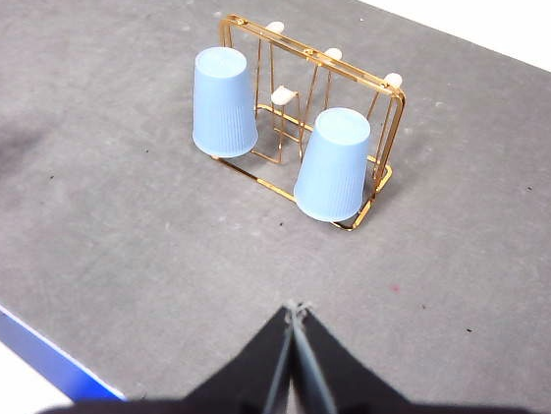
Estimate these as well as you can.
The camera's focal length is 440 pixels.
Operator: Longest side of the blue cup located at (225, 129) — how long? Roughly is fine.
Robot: 0.12 m
